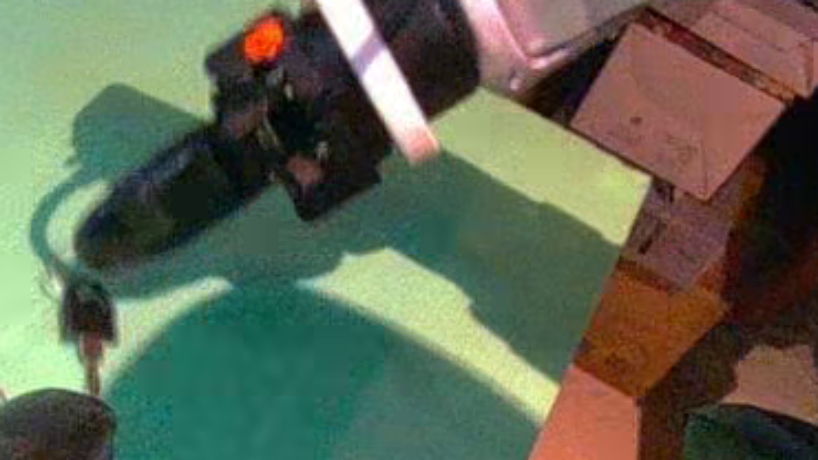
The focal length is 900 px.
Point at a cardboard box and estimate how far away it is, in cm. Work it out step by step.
Location: (664, 107)
Opposite edges: (604, 67), (753, 150)
Span in the image = sqrt((753 - 604)^2 + (150 - 67)^2) = 171 px
Actual span ≈ 16.6 cm
Distance = focal length * actual span / span in the image = 900 * 16.6 / 171 = 87.4 cm
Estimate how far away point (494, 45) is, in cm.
25.1
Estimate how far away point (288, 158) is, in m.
0.270
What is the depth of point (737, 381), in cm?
115.1
